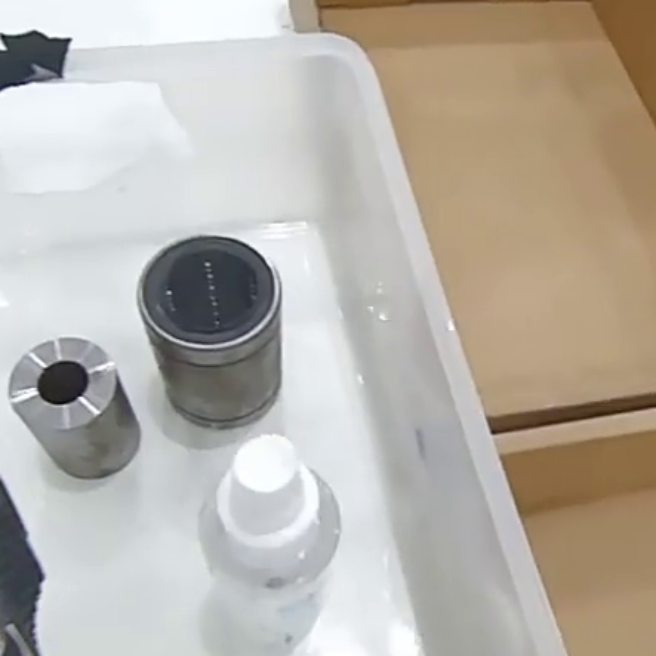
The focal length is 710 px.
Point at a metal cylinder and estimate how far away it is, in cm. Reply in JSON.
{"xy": [208, 292], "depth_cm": 26.6}
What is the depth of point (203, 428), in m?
0.313
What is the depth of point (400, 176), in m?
0.260
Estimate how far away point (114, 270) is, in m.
0.341
